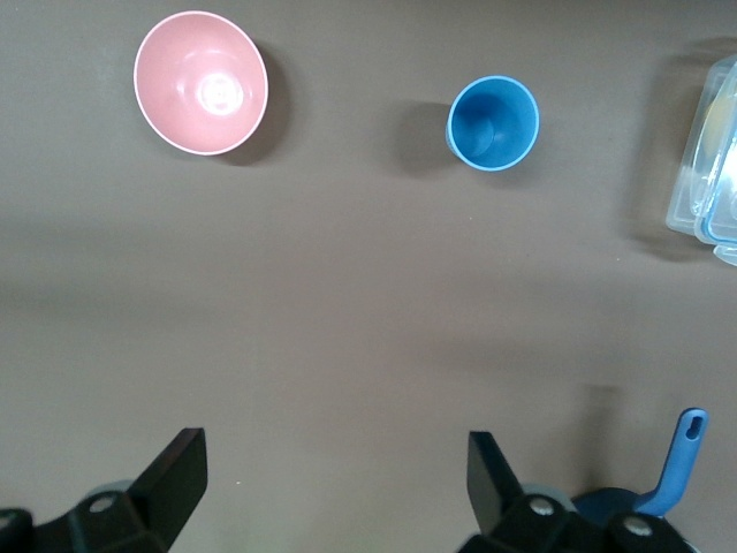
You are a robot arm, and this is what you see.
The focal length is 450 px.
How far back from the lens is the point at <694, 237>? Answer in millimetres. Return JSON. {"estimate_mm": 534}
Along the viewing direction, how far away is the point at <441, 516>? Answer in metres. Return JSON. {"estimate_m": 0.63}
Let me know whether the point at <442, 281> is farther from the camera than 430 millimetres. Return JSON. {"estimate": true}
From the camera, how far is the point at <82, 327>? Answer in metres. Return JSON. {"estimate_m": 0.57}
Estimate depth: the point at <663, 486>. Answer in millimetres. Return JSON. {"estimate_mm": 512}
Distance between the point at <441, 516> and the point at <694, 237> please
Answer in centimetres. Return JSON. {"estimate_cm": 50}
